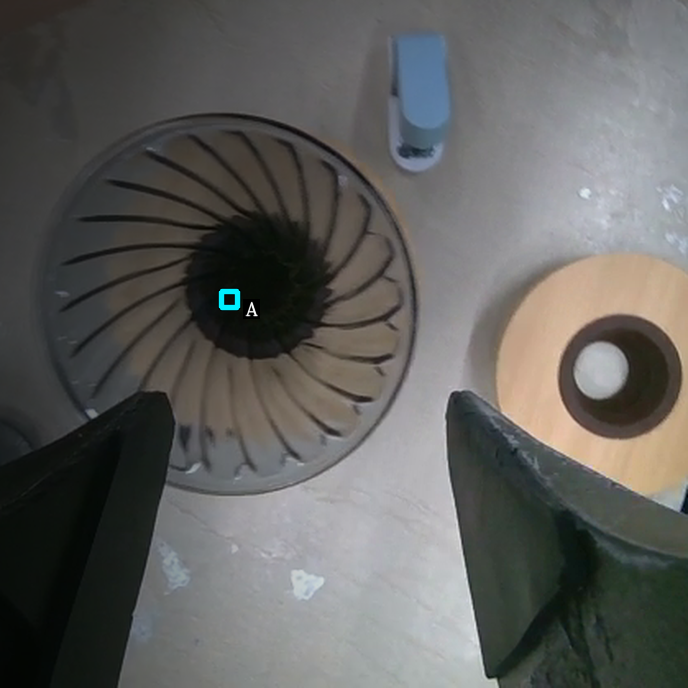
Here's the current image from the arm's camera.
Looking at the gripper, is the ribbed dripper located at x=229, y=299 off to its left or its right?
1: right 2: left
2
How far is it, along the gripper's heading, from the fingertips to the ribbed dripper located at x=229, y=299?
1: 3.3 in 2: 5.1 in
1
